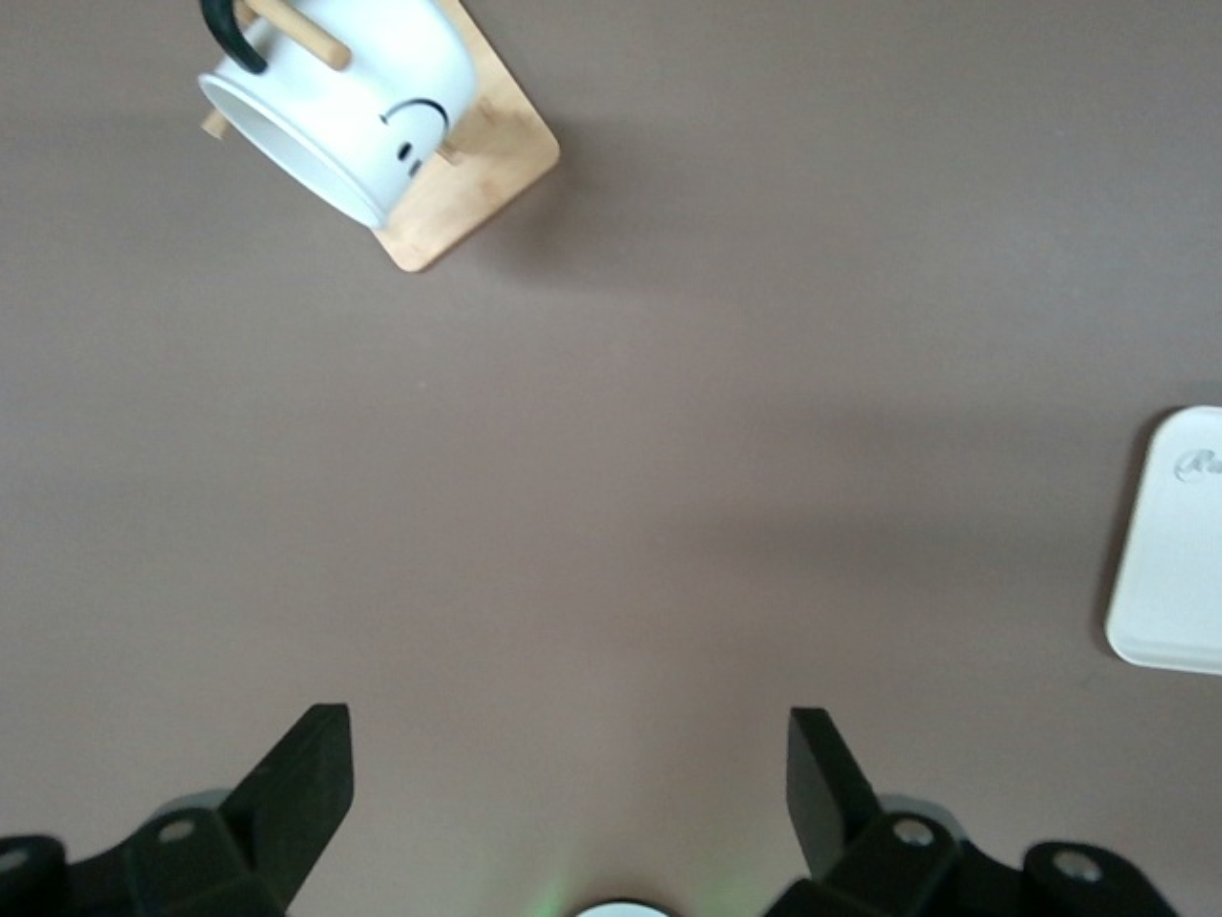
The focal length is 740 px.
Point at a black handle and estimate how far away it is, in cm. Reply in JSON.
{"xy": [243, 48], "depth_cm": 28.9}
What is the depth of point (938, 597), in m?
0.631
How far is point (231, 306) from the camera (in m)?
0.626
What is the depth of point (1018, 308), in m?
0.582
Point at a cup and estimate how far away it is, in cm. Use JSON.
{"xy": [354, 132], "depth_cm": 31.1}
